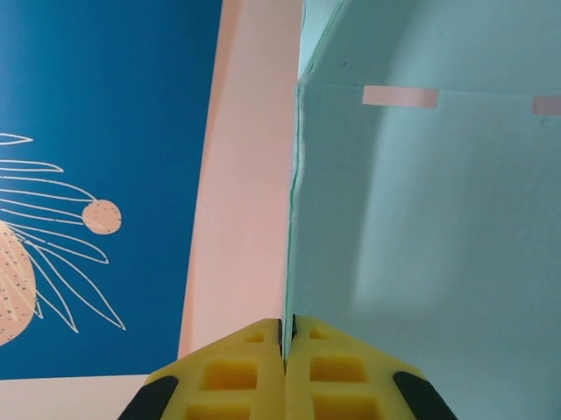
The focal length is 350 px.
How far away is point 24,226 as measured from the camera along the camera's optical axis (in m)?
0.32

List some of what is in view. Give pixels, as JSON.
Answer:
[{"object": "paper box", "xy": [422, 218]}]

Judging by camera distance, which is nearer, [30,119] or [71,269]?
[30,119]

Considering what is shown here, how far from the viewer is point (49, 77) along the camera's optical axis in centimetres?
29.0

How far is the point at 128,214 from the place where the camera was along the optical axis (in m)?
0.34

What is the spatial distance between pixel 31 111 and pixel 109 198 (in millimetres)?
96

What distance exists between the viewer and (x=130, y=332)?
0.38 meters

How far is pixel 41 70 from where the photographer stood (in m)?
0.29

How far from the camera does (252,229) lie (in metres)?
0.38

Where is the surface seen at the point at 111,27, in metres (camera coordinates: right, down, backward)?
(-0.144, -0.155, -0.291)

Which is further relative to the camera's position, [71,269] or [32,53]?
[71,269]

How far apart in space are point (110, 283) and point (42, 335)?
89 mm

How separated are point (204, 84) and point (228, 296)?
229mm

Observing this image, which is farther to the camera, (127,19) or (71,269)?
(71,269)

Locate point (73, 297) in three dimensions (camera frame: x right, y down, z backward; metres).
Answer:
(-0.214, 0.091, -0.351)

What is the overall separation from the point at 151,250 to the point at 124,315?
0.08 meters

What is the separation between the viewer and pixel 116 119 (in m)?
0.31

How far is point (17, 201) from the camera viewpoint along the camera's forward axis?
12.30 inches
